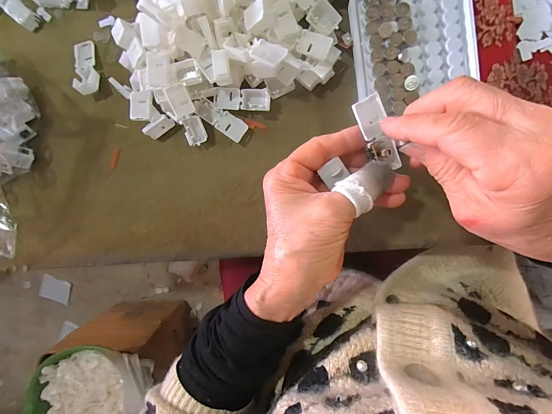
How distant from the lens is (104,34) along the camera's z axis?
29.5 centimetres

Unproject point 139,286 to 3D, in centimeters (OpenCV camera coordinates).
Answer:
(-54.1, 31.5, 109.3)

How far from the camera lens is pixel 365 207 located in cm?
18.1

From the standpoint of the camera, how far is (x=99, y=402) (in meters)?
0.717

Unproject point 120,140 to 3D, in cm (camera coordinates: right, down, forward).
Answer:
(-16.7, -7.2, 29.5)

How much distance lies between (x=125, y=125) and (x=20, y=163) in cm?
12.7

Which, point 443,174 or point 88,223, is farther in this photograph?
point 88,223

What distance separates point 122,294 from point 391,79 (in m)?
1.217

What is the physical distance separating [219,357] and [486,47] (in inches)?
13.29

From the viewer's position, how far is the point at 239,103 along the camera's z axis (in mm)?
262

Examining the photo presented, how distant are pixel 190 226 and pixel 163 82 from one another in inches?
5.50

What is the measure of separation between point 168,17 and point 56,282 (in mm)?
1310

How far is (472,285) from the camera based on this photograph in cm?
32.0

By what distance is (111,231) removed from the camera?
29.4 cm

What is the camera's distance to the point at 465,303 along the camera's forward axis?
276mm

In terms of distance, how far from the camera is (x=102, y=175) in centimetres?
29.4

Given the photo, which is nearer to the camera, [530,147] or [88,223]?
[530,147]

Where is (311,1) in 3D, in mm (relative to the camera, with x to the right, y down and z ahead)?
(30, -174, 232)

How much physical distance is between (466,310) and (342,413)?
0.184 meters

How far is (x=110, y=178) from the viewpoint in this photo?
0.960 feet

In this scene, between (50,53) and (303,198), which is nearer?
(303,198)

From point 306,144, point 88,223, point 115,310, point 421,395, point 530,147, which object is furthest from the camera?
point 115,310

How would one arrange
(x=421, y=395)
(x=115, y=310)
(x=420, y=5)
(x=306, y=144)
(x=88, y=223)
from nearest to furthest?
1. (x=421, y=395)
2. (x=306, y=144)
3. (x=420, y=5)
4. (x=88, y=223)
5. (x=115, y=310)
